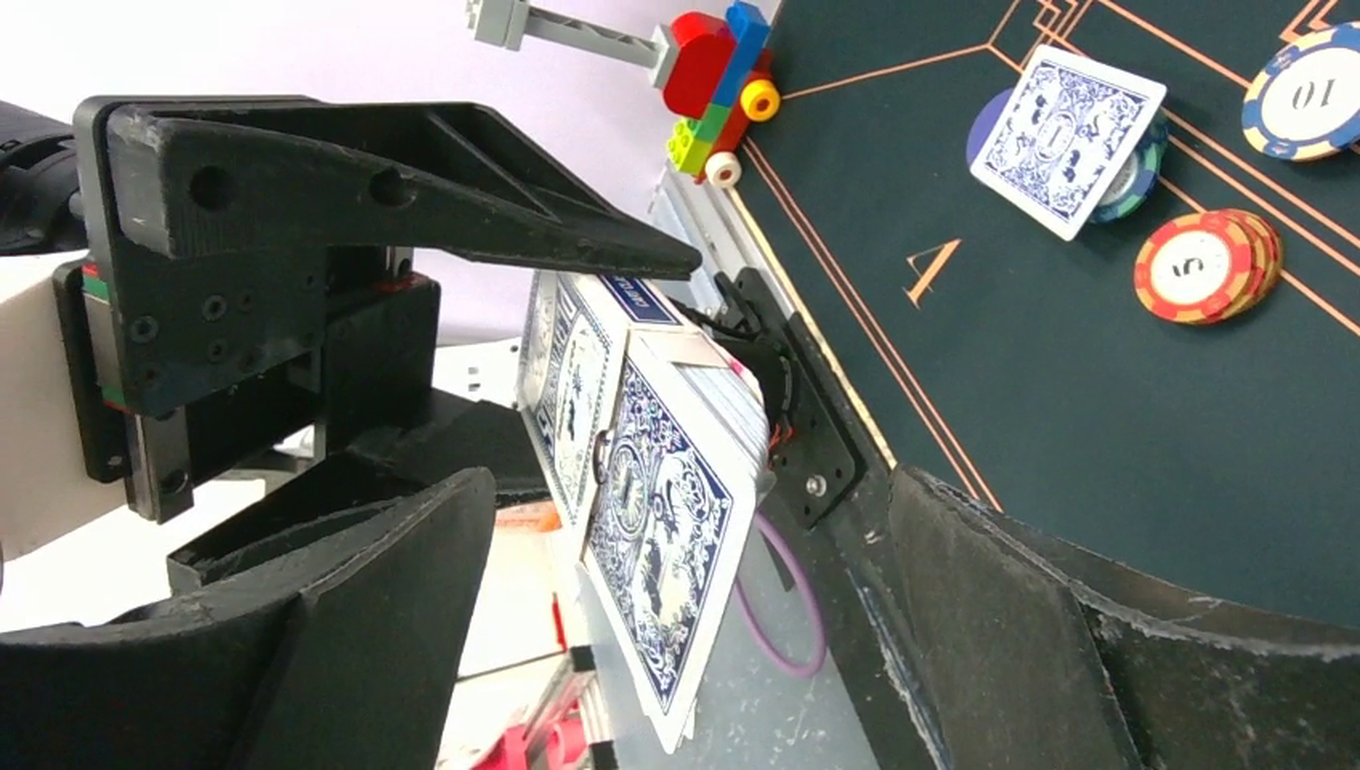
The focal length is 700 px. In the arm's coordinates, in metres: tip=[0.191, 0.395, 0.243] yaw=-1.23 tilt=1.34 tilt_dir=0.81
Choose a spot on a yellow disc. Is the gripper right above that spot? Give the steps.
Yellow disc: at (757, 95)
Where the gripper would land: (683, 517)
Gap right in the image ≈ -0.236 m, ignoring height (the point only appears right of the landing spot because of the viewpoint)
Gap up in the image ≈ 0.324 m
Image right, in the arm's axes = (cos(yaw), sin(yaw)) = (cos(-1.23), sin(-1.23)) = (0.334, -0.942)
Image up, in the arm's axes = (-sin(yaw), cos(yaw)) = (0.942, 0.334)
Move = gap right * image right + gap up * image up = -0.236 * (0.334, -0.942) + 0.324 * (0.942, 0.334) = (0.226, 0.331) m
New position = tip + move = (0.191, 0.395) + (0.226, 0.331) = (0.417, 0.726) m
Length of the move = sqrt(0.226^2 + 0.331^2) = 0.401 m
Lined up (within 0.02 m)? 0.401 >= 0.02, so no
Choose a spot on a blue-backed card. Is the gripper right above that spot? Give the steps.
Blue-backed card: at (1078, 113)
Where the gripper would land: (683, 517)
Gap right in the image ≈ -0.017 m, ignoring height (the point only appears right of the landing spot because of the viewpoint)
Gap up in the image ≈ 0.176 m
Image right, in the arm's axes = (cos(yaw), sin(yaw)) = (cos(-1.23), sin(-1.23)) = (0.334, -0.942)
Image up, in the arm's axes = (-sin(yaw), cos(yaw)) = (0.942, 0.334)
Move = gap right * image right + gap up * image up = -0.017 * (0.334, -0.942) + 0.176 * (0.942, 0.334) = (0.160, 0.075) m
New position = tip + move = (0.191, 0.395) + (0.160, 0.075) = (0.351, 0.470) m
Length of the move = sqrt(0.160^2 + 0.075^2) = 0.177 m
Lined up (within 0.02 m)? 0.177 >= 0.02, so no
